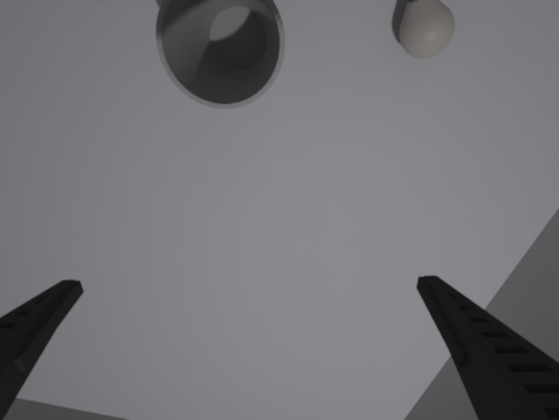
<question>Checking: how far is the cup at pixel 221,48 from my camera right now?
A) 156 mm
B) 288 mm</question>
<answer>B)</answer>
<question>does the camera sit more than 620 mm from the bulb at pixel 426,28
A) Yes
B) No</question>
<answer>B)</answer>
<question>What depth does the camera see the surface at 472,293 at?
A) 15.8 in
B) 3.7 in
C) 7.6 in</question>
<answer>A)</answer>
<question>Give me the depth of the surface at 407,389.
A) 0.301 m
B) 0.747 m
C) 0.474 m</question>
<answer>C)</answer>
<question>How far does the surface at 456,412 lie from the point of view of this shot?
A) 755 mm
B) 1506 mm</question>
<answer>B)</answer>
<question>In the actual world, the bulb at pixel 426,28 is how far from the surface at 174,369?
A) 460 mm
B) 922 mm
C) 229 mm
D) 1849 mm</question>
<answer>A)</answer>
